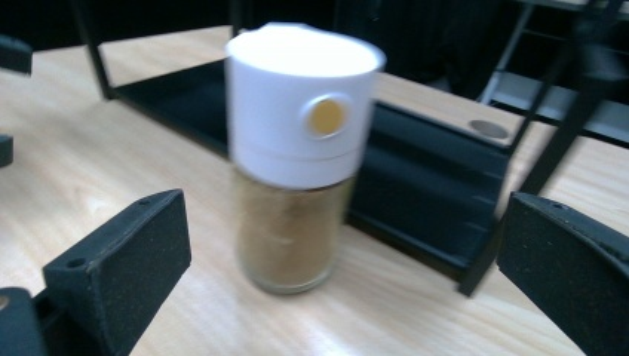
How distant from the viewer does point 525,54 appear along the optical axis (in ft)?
4.281

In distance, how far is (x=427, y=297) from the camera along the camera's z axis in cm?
17.4

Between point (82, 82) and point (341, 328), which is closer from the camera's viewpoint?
point (341, 328)

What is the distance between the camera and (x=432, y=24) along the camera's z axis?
147.4 cm

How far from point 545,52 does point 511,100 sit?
0.677 feet

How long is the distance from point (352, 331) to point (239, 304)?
0.057m

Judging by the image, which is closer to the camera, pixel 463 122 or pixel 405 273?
pixel 405 273

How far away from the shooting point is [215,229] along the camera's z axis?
19.6 cm

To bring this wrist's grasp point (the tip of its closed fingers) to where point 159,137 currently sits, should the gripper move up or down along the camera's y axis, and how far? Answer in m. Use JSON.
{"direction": "up", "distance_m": 0.040}

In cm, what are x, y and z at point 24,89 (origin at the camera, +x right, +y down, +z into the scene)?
(-27.7, -8.4, 30.6)

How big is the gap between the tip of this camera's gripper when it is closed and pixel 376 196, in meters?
0.111

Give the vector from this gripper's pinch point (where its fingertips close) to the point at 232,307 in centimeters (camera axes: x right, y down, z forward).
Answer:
(-4.9, 5.7, 4.5)

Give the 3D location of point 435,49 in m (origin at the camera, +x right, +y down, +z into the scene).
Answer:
(0.567, -0.602, 1.507)

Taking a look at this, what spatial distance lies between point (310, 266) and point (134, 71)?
1.080 feet

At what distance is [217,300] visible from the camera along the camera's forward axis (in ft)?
0.525

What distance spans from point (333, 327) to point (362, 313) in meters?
0.017

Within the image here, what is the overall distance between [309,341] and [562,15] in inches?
60.75

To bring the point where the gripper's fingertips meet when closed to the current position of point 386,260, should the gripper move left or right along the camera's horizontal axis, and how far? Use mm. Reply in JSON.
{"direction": "right", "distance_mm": 34}

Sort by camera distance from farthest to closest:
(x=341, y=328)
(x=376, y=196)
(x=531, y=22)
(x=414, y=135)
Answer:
(x=531, y=22) > (x=414, y=135) > (x=376, y=196) > (x=341, y=328)

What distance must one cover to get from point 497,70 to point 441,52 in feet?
0.862

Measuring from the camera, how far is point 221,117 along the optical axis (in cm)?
28.1

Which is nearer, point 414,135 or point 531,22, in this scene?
point 414,135

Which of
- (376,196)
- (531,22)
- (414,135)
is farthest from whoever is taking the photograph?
(531,22)

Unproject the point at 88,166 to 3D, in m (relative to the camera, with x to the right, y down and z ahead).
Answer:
(-0.161, -0.008, 0.228)

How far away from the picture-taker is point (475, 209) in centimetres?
21.8

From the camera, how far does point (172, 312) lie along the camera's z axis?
0.153m

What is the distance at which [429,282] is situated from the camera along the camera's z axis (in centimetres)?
18.2
